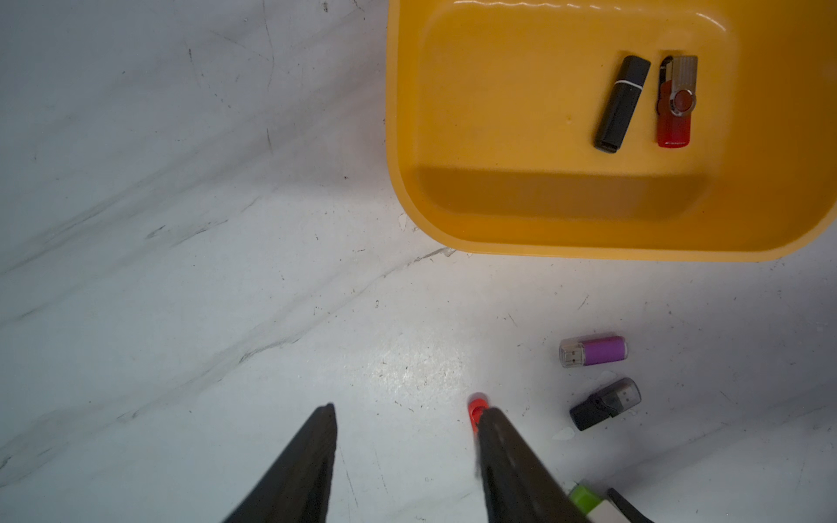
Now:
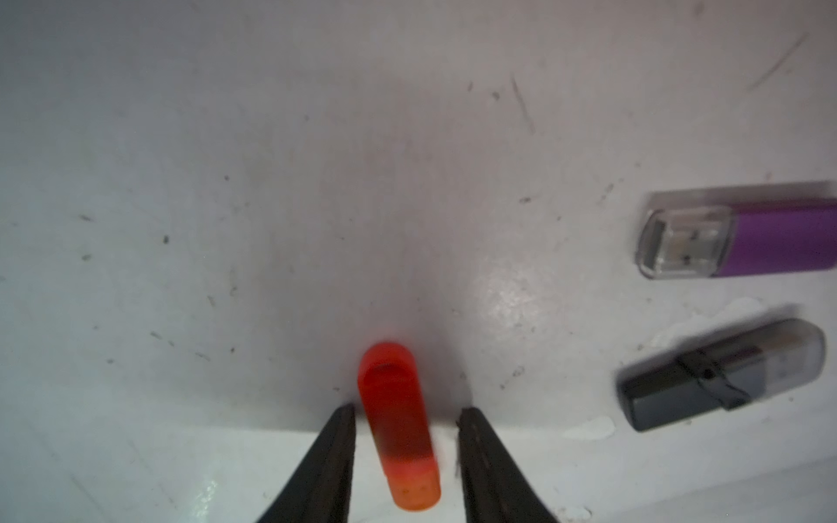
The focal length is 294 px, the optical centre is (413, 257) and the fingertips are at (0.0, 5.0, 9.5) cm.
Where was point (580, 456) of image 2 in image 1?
[563, 448]
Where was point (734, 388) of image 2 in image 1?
[610, 407]
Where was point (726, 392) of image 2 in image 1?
[608, 409]
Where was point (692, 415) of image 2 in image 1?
[600, 421]
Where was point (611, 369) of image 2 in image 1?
[564, 404]
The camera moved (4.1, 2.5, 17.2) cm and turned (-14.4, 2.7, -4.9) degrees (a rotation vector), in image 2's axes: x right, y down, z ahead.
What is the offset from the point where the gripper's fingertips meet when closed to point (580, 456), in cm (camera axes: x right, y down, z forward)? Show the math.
In image 1: (563, 448)
Lens distortion: small, but non-square pixels can throw off triangulation
Estimated depth ≈ 10.6 cm
Right of the camera ≈ 6.1 cm
Down from the camera ≈ 6.7 cm
Offset = (right, down, depth) - fingertips = (6.1, 6.7, 10.6) - (0.0, 5.0, 9.5) = (6.1, 1.7, 1.1) cm
If I closed now, would that point be between the fingertips? no
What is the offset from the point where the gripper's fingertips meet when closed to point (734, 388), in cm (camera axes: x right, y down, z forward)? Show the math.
In image 1: (610, 407)
Lens distortion: small
Corrected for the turn = (610, 407) rotated by (14.4, -2.7, 4.9) degrees = (565, 334)
Parallax in x = 565 - 734 = -169 px
Pixels from centre = 565 - 413 = 152 px
Depth = (focal length · move right - pixels from centre · move ahead) / parallax = (294 · 4.1 - 152 · 17.2) / (-169) = (1205.4 - 2614.4) / (-169) = -1409 / (-169) = 8.3 cm
Right of the camera ≈ 9.1 cm
Down from the camera ≈ 3.5 cm
Offset = (right, down, depth) - fingertips = (9.1, 3.5, 8.3) - (0.0, 5.0, 9.5) = (9.1, -1.5, -1.2) cm
If I closed now, would that point be between the fingertips? no
